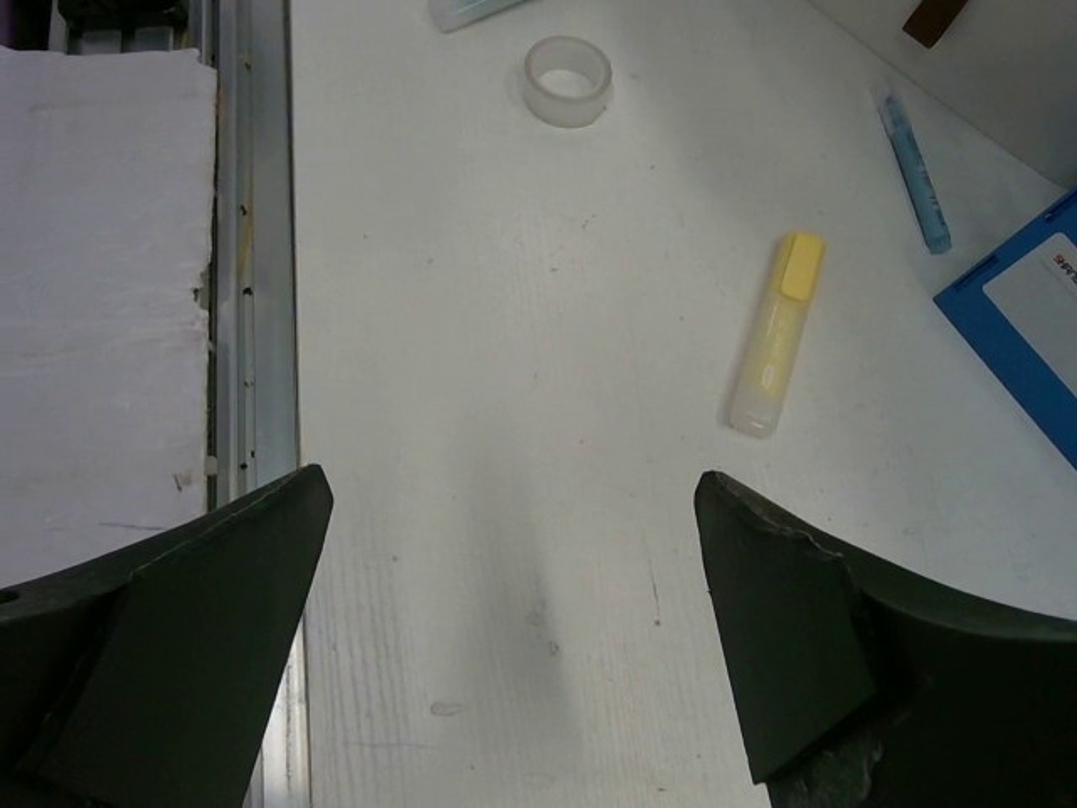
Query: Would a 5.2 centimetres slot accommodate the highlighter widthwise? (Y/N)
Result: Y
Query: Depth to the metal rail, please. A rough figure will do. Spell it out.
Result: thirty-six centimetres
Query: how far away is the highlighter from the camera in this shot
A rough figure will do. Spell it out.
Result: thirty-three centimetres
